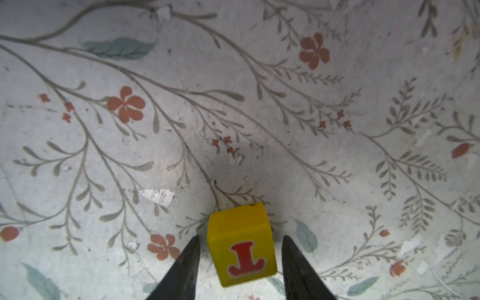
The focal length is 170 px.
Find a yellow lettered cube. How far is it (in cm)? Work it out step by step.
Location: (239, 233)
Endpoints: (210, 252), (272, 236)
Size in pixels = √((272 − 210)² + (252 − 236)²) = 64 px
Actual size ≈ 2.9 cm
Depth = focal length × actual size ÷ size in pixels = 170 × 2.9 ÷ 64 = 7.7 cm
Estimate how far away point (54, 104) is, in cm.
7.4
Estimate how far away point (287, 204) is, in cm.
9.6
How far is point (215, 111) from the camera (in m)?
0.080
